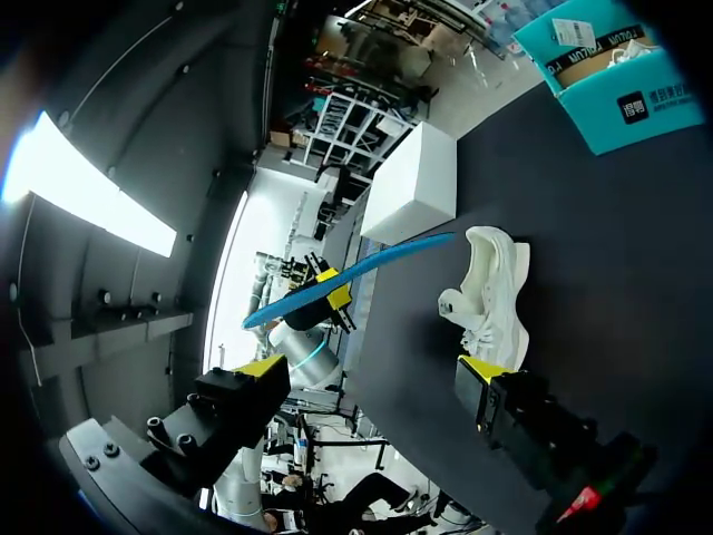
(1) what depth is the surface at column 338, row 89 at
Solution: 2.54 m
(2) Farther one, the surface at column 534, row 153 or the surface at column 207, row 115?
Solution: the surface at column 207, row 115
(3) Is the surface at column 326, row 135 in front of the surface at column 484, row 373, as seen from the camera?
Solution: nope
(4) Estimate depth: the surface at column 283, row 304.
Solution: 0.22 m
